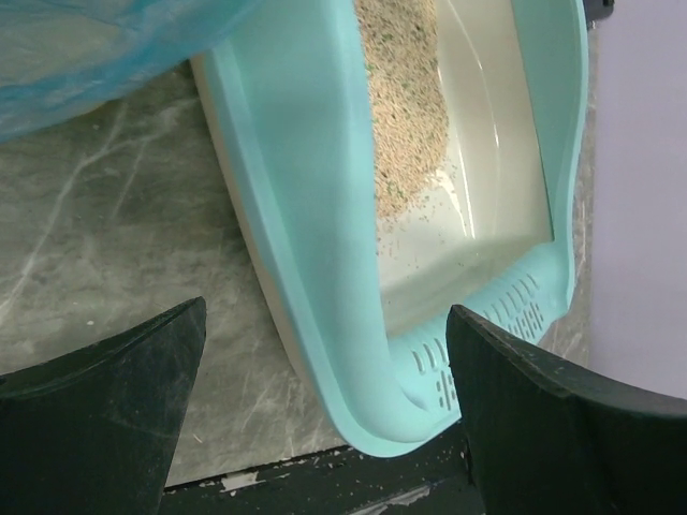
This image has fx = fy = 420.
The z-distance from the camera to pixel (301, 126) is 21.4 cm.
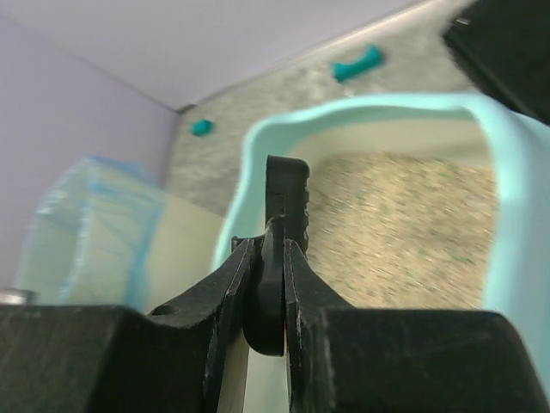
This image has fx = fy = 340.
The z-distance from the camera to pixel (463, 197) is 37.3 cm.
